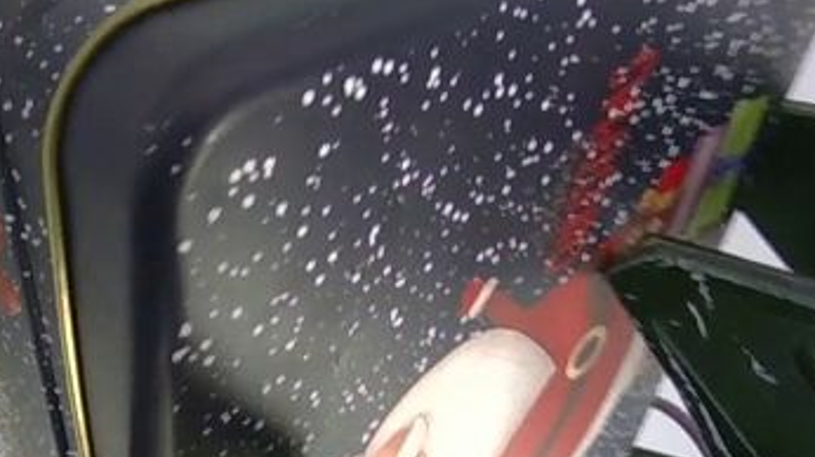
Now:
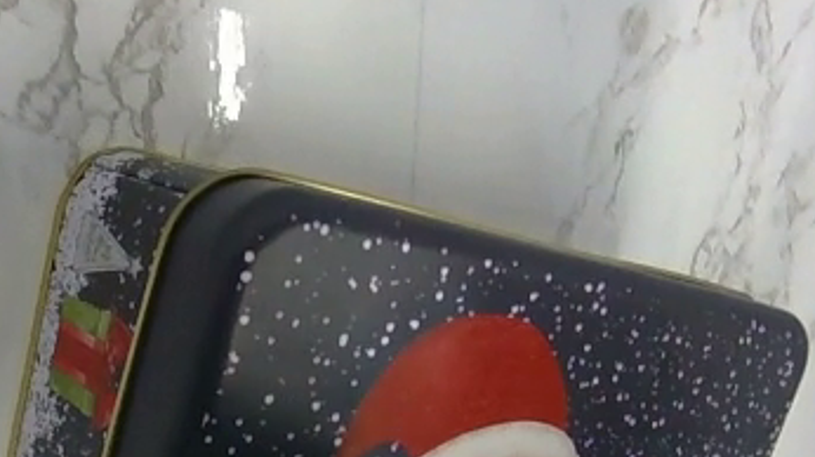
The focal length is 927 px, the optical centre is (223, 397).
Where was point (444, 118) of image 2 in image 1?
out of view
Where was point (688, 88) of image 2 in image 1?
out of view
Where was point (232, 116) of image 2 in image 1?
out of view
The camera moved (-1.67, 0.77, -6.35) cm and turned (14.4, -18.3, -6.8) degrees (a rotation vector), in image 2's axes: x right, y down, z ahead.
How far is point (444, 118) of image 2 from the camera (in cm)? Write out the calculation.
Same point in image 1: out of view, so can't triangulate
Depth ≈ 22.4 cm
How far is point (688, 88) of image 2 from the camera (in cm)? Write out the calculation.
Same point in image 1: out of view, so can't triangulate
Depth ≈ 27.5 cm
